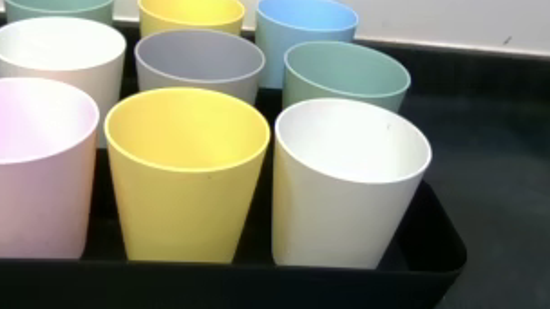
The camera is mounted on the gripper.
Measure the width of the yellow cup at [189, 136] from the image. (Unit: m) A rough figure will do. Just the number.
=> 0.06
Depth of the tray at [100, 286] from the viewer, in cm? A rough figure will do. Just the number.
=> 27
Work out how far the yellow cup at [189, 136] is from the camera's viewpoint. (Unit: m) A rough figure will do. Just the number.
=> 0.29
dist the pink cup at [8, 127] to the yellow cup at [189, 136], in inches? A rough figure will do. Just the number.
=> 4
